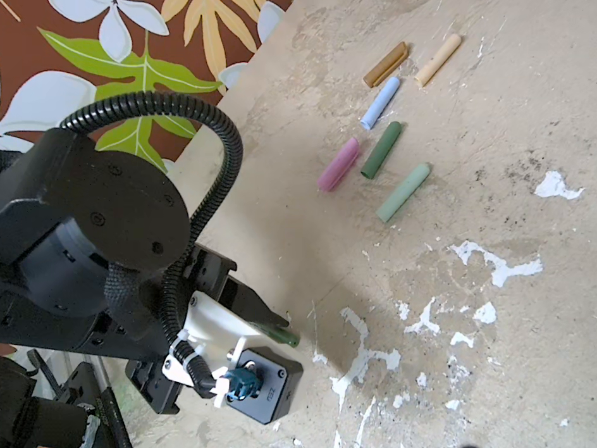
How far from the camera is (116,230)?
0.652ft

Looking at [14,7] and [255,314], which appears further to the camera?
[14,7]

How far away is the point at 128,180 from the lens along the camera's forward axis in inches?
8.44

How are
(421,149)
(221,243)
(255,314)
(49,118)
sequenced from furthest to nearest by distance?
(49,118) > (221,243) > (421,149) > (255,314)

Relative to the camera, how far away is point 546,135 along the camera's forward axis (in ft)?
0.978

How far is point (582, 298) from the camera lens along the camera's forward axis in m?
0.232

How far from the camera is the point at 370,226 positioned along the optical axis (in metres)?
0.374

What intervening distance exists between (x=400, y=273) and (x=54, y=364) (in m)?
0.533

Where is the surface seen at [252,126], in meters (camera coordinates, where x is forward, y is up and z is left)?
(0.609, 0.126, 0.058)

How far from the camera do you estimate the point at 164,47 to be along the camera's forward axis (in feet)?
2.308

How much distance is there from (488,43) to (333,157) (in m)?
0.185

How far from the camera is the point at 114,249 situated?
0.194m

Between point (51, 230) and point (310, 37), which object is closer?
point (51, 230)

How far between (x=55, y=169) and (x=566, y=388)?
0.270m

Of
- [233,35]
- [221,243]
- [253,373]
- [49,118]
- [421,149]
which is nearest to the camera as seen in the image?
[253,373]

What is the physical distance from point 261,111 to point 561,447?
51.2cm

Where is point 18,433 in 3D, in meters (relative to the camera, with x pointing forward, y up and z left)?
(0.438, -0.182, 0.252)

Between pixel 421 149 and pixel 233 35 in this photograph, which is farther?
pixel 233 35

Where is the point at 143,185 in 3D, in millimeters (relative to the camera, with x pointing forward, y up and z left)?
(220, 17, 72)

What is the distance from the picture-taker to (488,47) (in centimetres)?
38.3

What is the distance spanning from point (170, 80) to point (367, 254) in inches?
19.79

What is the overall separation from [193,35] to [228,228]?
1.173ft

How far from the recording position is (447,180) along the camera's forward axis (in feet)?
1.117
